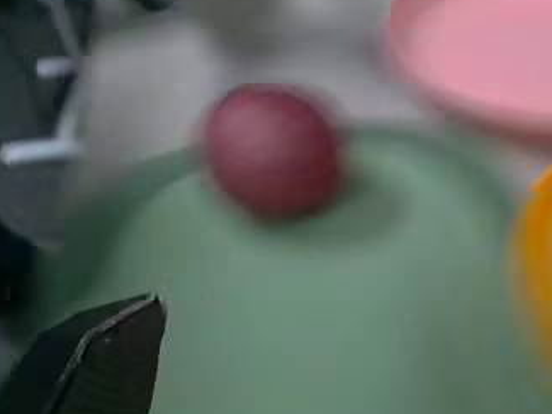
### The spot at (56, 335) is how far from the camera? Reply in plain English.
3.1 inches from the camera.

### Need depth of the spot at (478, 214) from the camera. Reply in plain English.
11.1 inches from the camera.

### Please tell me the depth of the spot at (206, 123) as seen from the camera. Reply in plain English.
Somewhere near 11.0 inches.

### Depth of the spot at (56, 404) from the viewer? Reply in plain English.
Around 2.6 inches.

